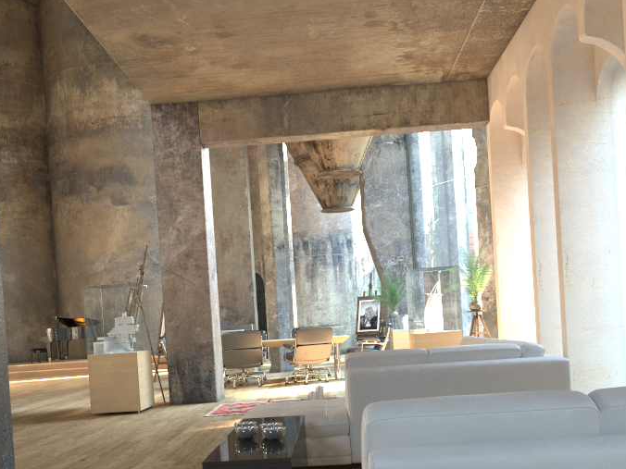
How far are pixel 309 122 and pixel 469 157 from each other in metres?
29.0

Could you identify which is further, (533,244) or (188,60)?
(188,60)

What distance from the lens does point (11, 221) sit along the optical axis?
24.8m

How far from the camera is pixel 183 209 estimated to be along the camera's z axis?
10499 mm

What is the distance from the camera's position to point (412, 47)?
9.21m

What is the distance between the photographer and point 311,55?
924 centimetres

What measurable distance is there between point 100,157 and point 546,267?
60.1 ft

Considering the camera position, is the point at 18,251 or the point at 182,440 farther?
the point at 18,251

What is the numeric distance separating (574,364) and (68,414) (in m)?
5.95

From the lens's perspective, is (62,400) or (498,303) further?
(62,400)

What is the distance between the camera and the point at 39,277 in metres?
25.2

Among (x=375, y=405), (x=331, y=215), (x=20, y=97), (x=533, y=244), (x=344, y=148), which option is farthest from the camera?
(x=20, y=97)

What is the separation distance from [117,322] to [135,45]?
58.1ft

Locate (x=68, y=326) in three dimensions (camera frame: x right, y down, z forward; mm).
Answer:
(-7066, 2630, 23163)

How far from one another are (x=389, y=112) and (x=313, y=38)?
2.15 m

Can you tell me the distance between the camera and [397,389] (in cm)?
491

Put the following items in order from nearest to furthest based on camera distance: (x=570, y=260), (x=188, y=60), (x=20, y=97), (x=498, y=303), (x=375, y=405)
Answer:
(x=375, y=405) < (x=570, y=260) < (x=188, y=60) < (x=498, y=303) < (x=20, y=97)

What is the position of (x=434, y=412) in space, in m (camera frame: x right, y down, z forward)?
(0.27, 0.40, 1.80)

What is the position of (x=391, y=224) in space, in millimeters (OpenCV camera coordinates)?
(1598, -190, 16892)

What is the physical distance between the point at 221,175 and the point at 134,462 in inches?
484

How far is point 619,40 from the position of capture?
669cm

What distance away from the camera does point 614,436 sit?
1741 millimetres

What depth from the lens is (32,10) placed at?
26527 mm
